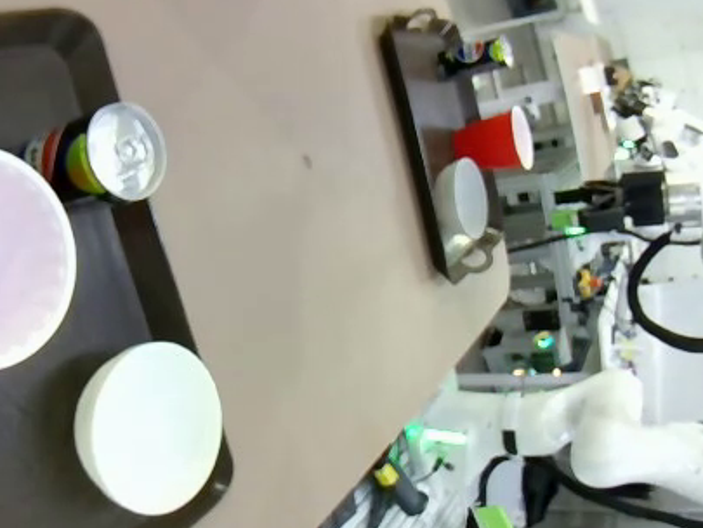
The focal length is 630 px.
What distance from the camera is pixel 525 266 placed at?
113.74 inches

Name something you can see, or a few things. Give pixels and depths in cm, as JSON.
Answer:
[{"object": "can", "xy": [111, 153], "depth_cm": 31.3}]

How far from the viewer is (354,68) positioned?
760 millimetres

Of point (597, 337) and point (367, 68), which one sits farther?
point (597, 337)

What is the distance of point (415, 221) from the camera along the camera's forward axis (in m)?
0.861

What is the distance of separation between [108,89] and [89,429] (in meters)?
0.233

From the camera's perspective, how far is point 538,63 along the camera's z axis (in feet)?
13.472

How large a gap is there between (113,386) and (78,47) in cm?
23.7

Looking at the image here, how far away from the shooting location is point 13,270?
0.285 m

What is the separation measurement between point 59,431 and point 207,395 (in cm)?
10.4

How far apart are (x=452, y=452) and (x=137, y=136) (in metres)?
0.932

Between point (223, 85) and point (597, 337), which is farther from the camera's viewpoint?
point (597, 337)

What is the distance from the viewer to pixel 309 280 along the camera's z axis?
0.632 m

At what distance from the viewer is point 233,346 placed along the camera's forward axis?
52.9cm

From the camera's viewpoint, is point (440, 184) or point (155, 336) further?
point (440, 184)

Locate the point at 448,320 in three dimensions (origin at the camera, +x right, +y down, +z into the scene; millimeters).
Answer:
(146, 83, 930)

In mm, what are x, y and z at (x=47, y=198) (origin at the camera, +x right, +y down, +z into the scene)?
(-139, -31, 266)

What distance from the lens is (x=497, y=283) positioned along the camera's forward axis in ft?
3.745
